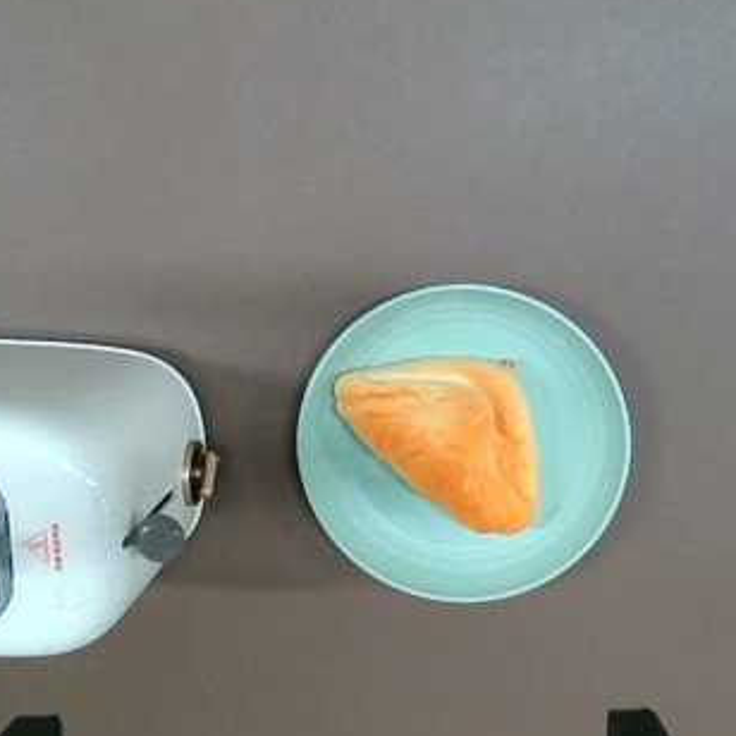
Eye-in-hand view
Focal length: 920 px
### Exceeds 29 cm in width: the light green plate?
nope

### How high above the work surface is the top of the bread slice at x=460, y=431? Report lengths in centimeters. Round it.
Its top is 5 cm up.

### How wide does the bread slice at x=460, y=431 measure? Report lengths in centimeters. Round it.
10 cm or so.

